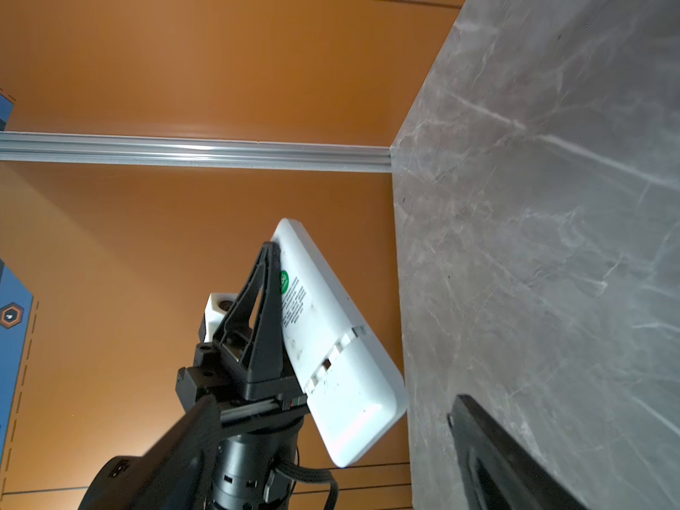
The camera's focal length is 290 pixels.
Compute the depth of the spot at (213, 267) in camera coordinates.

616 millimeters

Give me the range from the camera to the spot at (554, 250).

240 millimeters

Could you figure out which of the spot at (273, 284) and the spot at (381, 271) is farther away?

the spot at (381, 271)

Estimate the distance from the camera to the spot at (1, 390).

530 millimeters

What's the distance between the spot at (200, 142) and the spot at (213, 267)?

269 millimeters

Which has more distance from the camera: the spot at (200, 142) or the spot at (505, 76)?

the spot at (200, 142)

